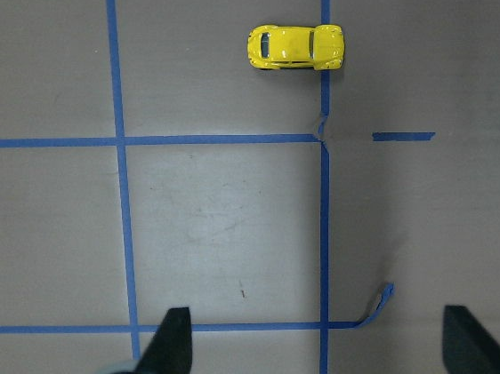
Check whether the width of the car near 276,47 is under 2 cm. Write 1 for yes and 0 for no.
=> 0
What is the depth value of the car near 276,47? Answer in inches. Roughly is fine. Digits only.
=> 17
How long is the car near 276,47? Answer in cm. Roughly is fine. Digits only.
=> 11
